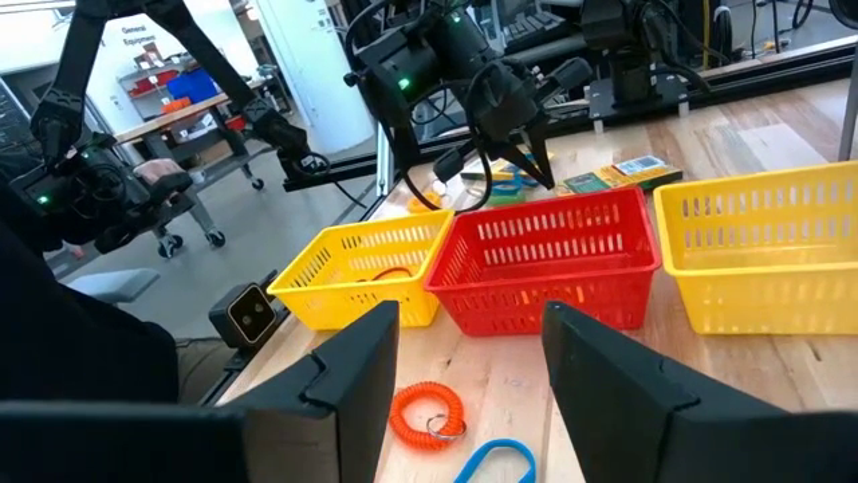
Operator: Estimate how much forward motion is left before the fingertips draw level with the red tray at (x=565, y=248). Reply in plain English.
Robot: That'd be 24.9 centimeters.
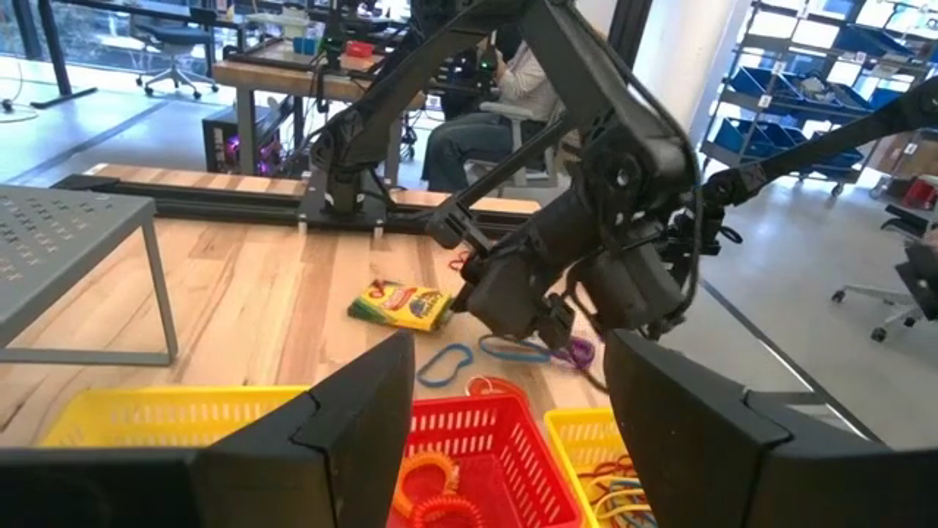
Operator: Estimate how much forward motion is left before the fingertips draw level with the red tray at (x=477, y=427). Reply in plain English.
Robot: That'd be 20.6 centimeters.
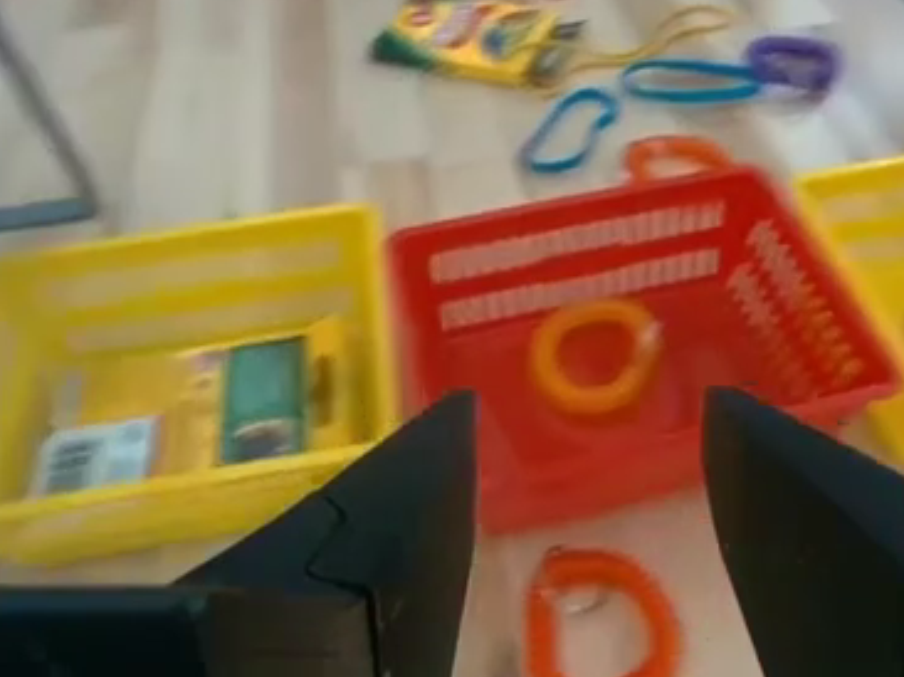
Operator: Estimate how much forward motion is left before the fingertips draw level with the yellow tray at (x=228, y=280). Reply in plain English.
Robot: That'd be 20.1 centimeters.
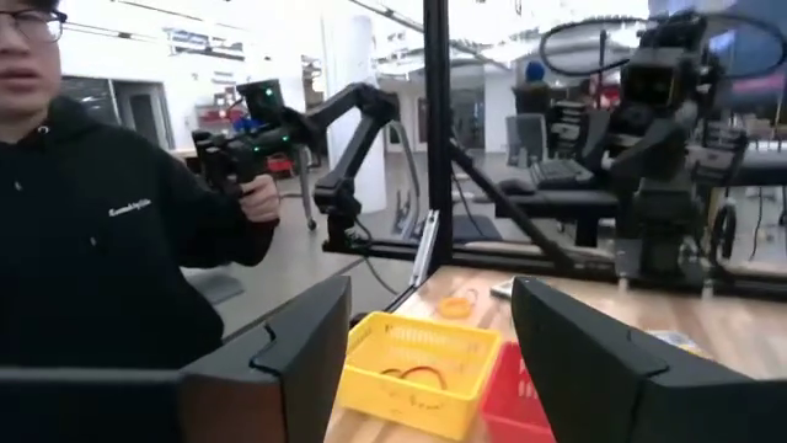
Operator: Estimate how much forward motion is left before the fingertips draw level with the yellow tray at (x=397, y=343). Reply in plain English.
Robot: That'd be 28.5 centimeters.
